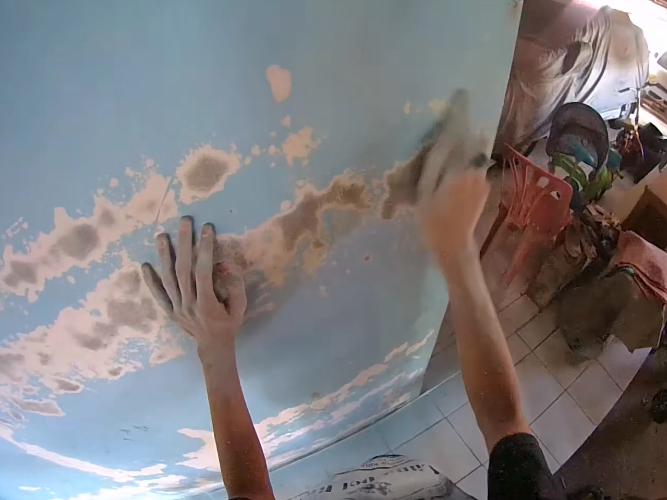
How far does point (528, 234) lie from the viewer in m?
1.528

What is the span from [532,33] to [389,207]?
240.0cm

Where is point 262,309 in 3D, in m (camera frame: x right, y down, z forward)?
(-0.092, 0.074, 0.398)

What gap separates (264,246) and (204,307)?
9.1cm

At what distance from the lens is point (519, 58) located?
1.739 m

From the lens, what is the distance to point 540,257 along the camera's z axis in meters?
1.476

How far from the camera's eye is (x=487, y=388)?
319 mm

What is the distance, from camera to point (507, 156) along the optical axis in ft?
4.263

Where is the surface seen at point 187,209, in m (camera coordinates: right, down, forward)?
(-0.133, -0.034, 0.267)

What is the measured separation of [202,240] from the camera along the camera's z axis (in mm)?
283

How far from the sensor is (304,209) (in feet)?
1.089

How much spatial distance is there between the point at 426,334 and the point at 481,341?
0.505 meters

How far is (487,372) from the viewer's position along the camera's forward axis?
0.317 meters

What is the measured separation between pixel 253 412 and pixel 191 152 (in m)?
0.579

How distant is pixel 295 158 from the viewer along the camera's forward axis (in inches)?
11.19

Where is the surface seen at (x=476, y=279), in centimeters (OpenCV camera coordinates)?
(15.3, 3.4, 32.1)
